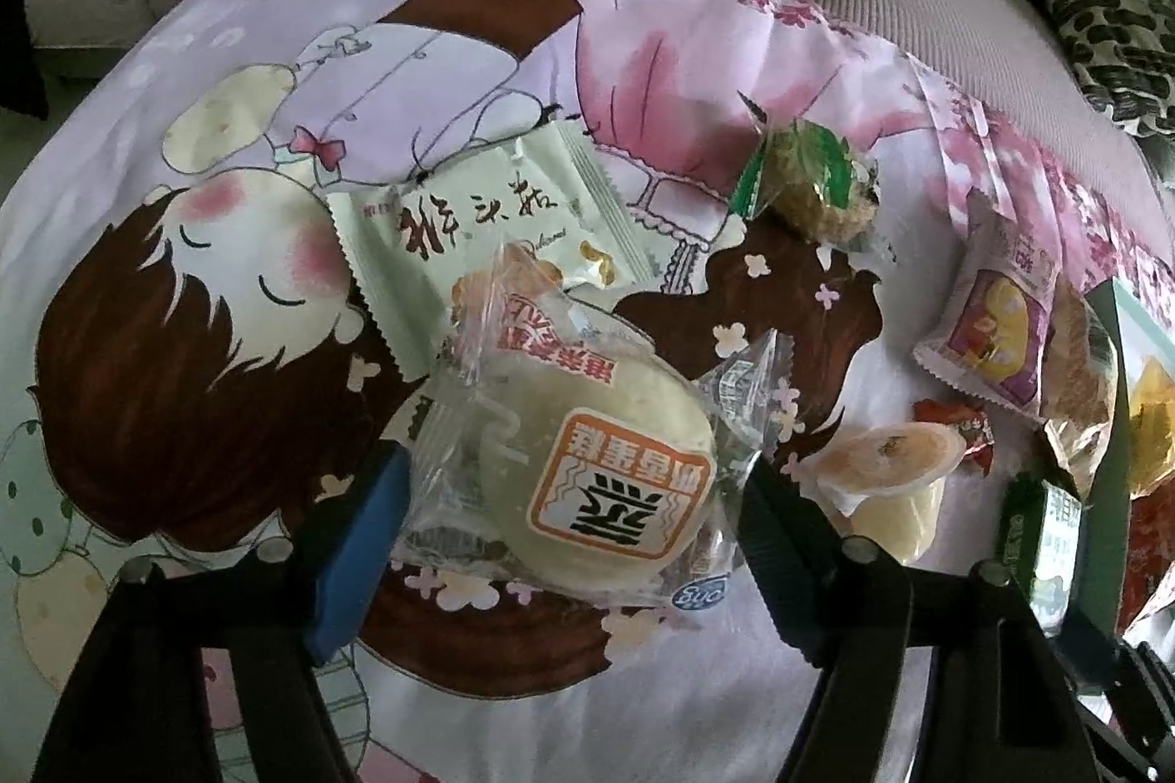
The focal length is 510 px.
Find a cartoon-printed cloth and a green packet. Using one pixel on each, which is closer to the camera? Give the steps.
Cartoon-printed cloth: at (159, 368), depth ≈ 13.4 cm
Green packet: at (538, 188), depth ≈ 16.1 cm
Depths: 13.4 < 16.1
Closer to the camera: cartoon-printed cloth
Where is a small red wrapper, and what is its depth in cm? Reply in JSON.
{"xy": [963, 417], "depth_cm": 14.1}
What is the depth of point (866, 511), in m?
0.121
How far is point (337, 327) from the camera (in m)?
0.151
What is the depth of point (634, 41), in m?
0.212
